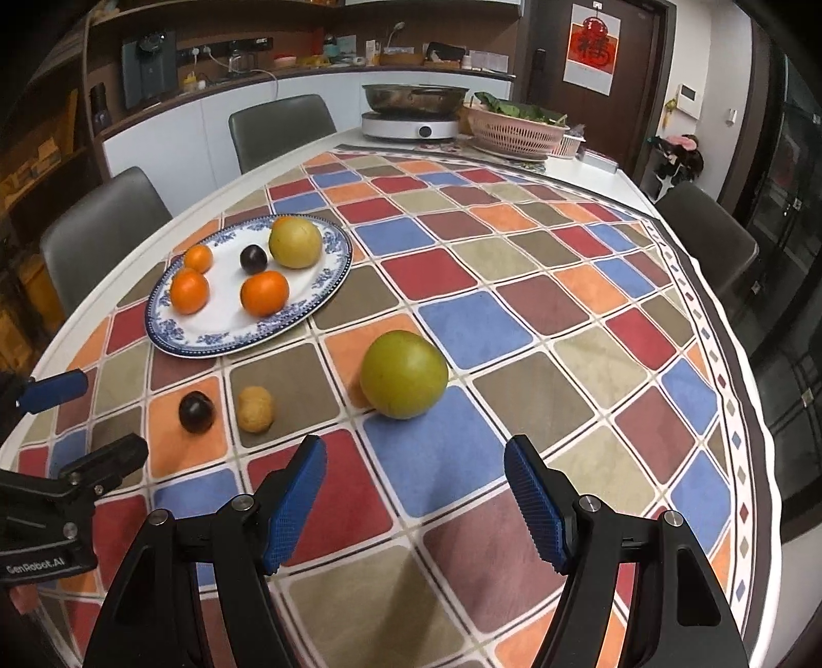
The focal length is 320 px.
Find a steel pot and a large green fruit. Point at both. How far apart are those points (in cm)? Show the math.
Steel pot: at (411, 110), depth ≈ 56.6 cm
Large green fruit: at (403, 374), depth ≈ 15.9 cm
Difference across the image ≈ 56.4 cm
Depth difference = 56.6 - 15.9 = 40.7 cm
Distance = sqrt(difference across the image^2 + depth difference^2) = sqrt(56.4^2 + 40.7^2) = 69.6 cm
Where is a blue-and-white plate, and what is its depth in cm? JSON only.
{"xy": [206, 339], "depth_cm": 20.8}
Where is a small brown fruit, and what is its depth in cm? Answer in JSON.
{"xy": [254, 409], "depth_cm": 16.2}
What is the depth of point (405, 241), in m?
0.316
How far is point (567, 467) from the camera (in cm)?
16.9
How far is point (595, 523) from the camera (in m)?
0.062
